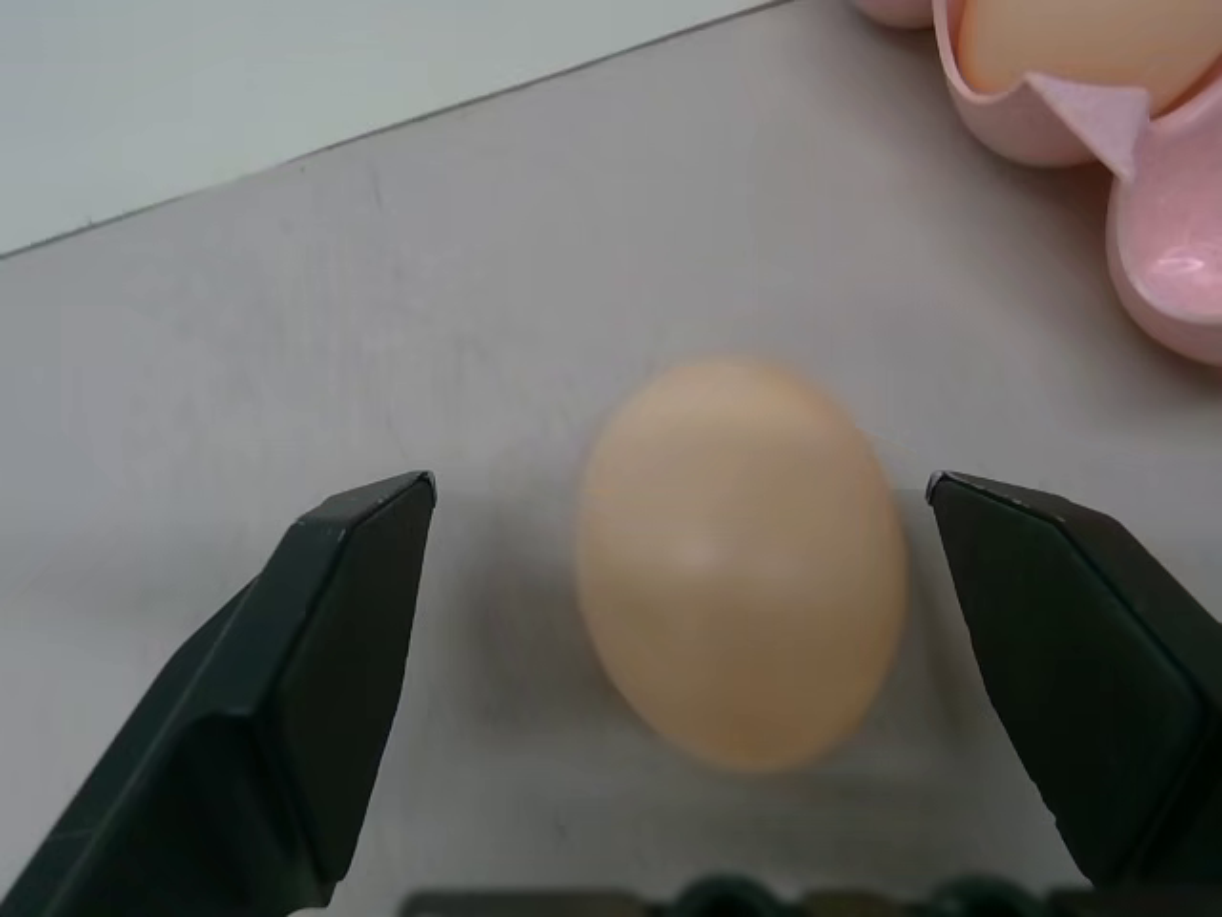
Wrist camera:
**Find the true width of the egg. (Unit: centimetres)**
Around 4.1 cm, I'd say.

**Depth reading at the egg (centimetres)?**
8.2 cm, roughly.

